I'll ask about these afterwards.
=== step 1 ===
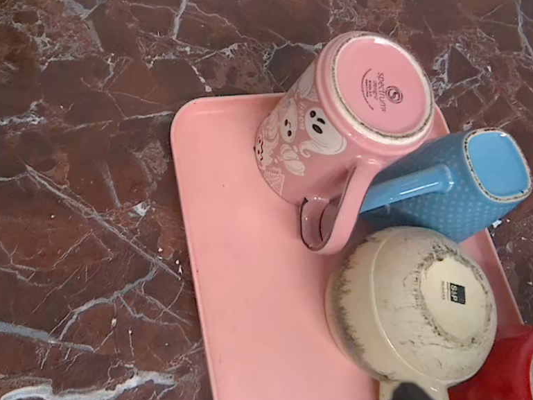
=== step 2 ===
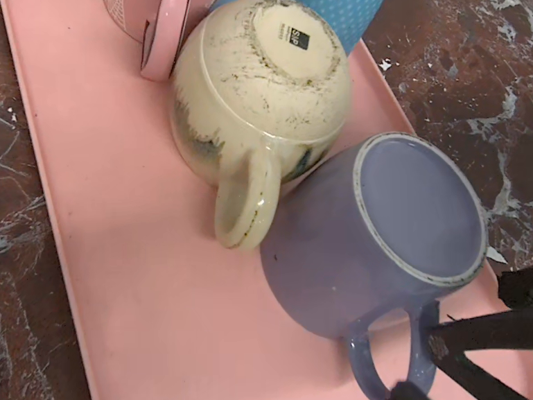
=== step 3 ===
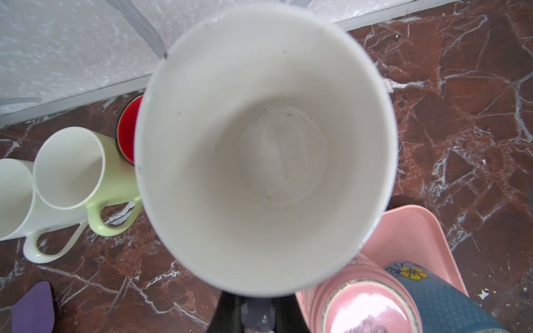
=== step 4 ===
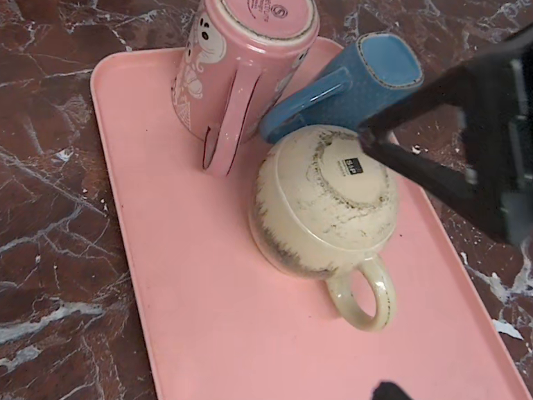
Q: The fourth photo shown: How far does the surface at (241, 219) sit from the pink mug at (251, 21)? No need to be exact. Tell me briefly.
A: Looks like 0.14 meters.
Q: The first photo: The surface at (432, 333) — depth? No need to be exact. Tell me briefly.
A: Looks like 0.31 meters.
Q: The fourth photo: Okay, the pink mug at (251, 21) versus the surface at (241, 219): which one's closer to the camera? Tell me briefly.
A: The pink mug at (251, 21), I think.
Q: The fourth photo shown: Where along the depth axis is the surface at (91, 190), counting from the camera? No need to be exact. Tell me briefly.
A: Around 0.34 meters.
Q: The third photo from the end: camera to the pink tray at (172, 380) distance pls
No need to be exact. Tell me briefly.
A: 0.24 meters or so.
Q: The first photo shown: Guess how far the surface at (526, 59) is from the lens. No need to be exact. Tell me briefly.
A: The depth is 0.57 meters.
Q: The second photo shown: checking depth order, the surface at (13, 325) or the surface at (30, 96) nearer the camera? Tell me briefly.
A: The surface at (13, 325).
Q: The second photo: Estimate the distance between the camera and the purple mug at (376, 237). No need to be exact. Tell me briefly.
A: Estimated at 0.22 meters.
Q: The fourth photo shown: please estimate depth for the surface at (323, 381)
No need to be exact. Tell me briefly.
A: The camera is 0.35 meters from the surface at (323, 381).
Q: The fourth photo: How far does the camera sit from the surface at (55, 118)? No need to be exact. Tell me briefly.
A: About 0.35 meters.
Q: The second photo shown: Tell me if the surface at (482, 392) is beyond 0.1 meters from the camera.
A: Yes.
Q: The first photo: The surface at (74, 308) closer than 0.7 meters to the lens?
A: Yes.
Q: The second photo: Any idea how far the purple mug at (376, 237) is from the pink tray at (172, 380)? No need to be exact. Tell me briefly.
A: Around 0.12 meters.
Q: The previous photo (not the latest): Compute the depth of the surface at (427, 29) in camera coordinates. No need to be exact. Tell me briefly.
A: The depth is 0.30 meters.
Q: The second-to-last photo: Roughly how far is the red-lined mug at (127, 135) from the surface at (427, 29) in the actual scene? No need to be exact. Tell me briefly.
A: My estimate is 0.46 meters.
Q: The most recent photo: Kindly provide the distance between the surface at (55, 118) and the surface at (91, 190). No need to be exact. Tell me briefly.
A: That's roughly 0.07 meters.
